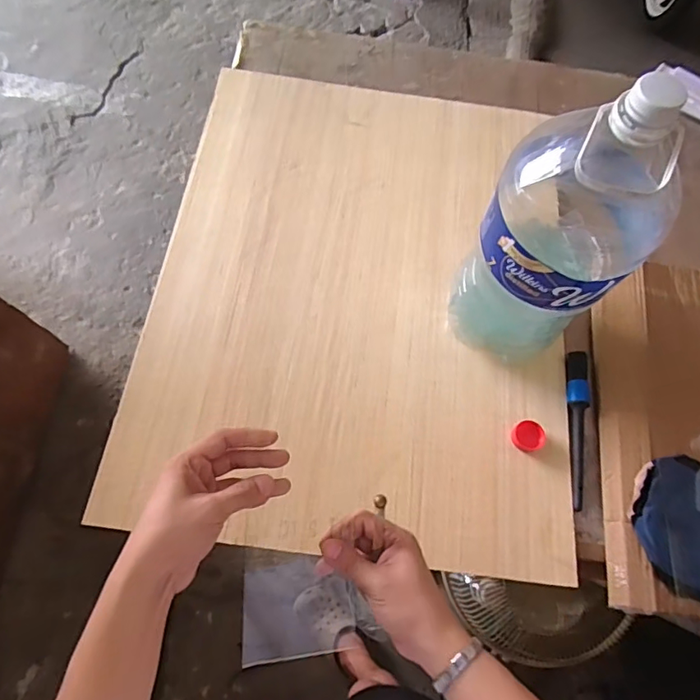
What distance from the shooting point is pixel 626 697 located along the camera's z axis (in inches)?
47.08

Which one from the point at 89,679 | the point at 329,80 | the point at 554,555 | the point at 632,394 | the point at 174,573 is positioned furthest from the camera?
the point at 329,80

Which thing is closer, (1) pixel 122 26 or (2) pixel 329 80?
(2) pixel 329 80

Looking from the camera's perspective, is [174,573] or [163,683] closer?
[174,573]

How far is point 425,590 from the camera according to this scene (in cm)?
42.2

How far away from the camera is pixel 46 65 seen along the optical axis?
190.4 cm

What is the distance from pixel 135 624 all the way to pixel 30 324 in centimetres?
120.1

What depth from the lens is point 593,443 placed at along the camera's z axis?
0.69 metres

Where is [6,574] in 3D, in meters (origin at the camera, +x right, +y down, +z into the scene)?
(-0.816, 0.535, 1.207)

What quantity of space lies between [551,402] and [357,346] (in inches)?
11.13

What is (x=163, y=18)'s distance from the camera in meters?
2.10

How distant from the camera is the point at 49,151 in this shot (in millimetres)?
1735

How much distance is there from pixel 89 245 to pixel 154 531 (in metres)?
1.49

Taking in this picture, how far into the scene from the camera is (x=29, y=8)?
201.8cm

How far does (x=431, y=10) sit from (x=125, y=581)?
8.211ft

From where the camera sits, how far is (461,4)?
2215mm

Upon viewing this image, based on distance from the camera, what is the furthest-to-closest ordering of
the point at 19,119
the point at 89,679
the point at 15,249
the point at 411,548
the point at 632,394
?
the point at 19,119, the point at 15,249, the point at 632,394, the point at 411,548, the point at 89,679

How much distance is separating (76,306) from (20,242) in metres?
0.29

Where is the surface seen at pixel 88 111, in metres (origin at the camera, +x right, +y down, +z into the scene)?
(-0.942, -0.859, 1.826)

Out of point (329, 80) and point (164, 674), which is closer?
point (329, 80)

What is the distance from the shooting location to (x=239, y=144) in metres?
0.84

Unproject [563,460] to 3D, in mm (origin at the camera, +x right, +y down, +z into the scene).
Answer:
(283, 147, 674)

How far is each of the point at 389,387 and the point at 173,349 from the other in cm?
30.4
